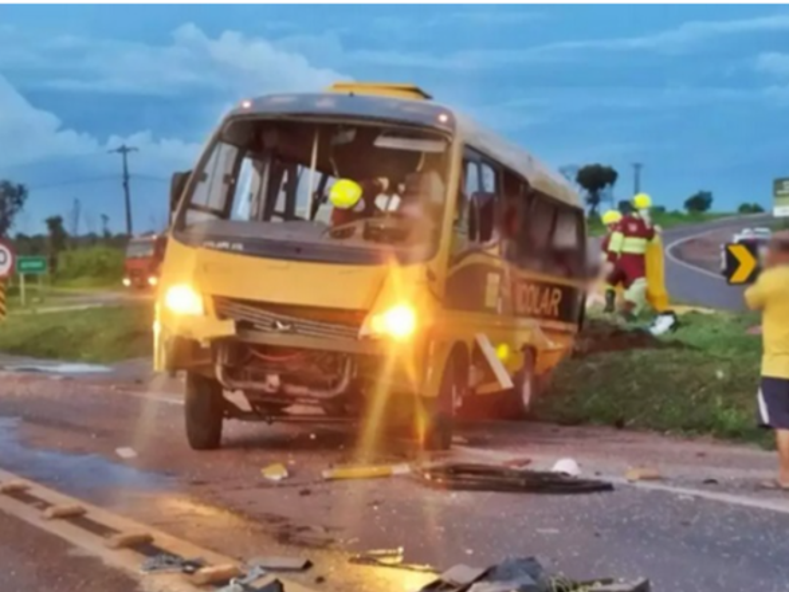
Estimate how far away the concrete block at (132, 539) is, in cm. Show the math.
Endpoints: (106, 540), (152, 539)
Real span ≈ 23.5 cm
Apparent span = sqrt((152 - 106)^2 + (540 - 539)^2) = 46 px
Focal length ≈ 1530 px
Depth = focal length * real span / apparent span = 1530 * 23.5 / 46 = 781.6 cm
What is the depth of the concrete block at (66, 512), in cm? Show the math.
Endpoints: (42, 512), (86, 510)
Real span ≈ 25.1 cm
Apparent span = sqrt((86 - 42)^2 + (512 - 510)^2) = 44 px
Depth = focal length * real span / apparent span = 1530 * 25.1 / 44 = 872.8 cm
